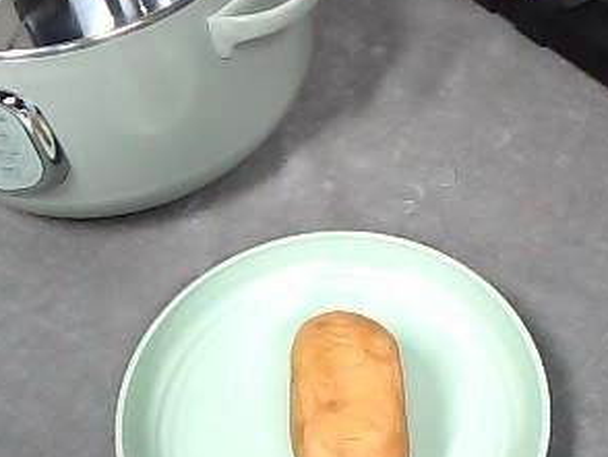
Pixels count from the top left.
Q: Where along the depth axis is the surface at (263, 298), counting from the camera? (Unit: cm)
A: 48.3
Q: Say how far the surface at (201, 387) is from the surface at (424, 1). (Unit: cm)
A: 31.9
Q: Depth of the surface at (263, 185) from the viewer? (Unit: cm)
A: 55.0
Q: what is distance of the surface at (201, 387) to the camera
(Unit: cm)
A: 45.8
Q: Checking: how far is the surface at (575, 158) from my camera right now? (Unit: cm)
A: 53.5
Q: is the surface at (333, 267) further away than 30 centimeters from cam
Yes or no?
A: yes
